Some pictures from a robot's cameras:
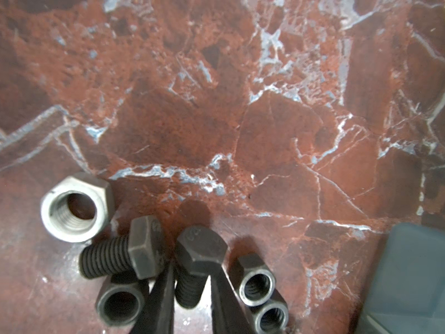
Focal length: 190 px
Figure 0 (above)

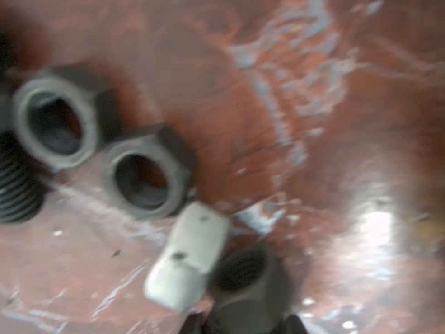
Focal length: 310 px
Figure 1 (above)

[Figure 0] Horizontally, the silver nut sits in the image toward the left.
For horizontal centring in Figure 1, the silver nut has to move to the right.
